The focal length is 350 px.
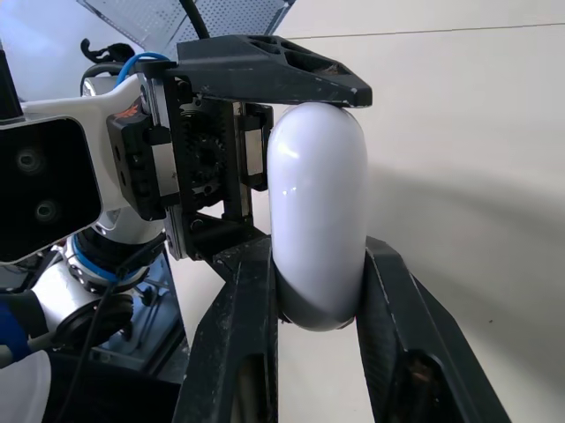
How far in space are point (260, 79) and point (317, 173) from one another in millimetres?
31

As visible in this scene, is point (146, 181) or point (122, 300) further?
point (122, 300)

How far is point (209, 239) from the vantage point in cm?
13.9

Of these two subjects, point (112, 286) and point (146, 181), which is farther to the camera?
point (112, 286)

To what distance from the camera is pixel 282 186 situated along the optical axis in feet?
0.230

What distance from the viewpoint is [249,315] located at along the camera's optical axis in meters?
0.063

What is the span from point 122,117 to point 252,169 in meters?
0.053

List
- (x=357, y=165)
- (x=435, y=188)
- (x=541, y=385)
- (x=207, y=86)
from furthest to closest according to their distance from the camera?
(x=435, y=188), (x=541, y=385), (x=207, y=86), (x=357, y=165)

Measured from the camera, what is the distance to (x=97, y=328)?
278 millimetres

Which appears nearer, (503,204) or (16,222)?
(16,222)

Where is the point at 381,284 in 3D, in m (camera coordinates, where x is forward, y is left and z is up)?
(0.069, -0.020, -0.014)

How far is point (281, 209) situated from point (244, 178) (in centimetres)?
7.6

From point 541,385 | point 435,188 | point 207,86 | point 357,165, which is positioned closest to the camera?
point 357,165

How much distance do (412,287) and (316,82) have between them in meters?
0.047

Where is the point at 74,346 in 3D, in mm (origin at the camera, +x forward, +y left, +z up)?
(293, 179, -114)

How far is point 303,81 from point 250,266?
1.64 inches

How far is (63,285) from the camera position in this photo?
0.281 m

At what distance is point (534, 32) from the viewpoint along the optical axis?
22.9 cm

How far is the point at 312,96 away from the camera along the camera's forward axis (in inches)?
2.94

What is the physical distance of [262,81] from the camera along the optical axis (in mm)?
81

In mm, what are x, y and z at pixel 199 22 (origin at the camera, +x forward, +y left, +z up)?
(173, 42, 97)

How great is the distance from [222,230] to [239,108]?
0.050 metres

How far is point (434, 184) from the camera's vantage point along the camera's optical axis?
231 millimetres
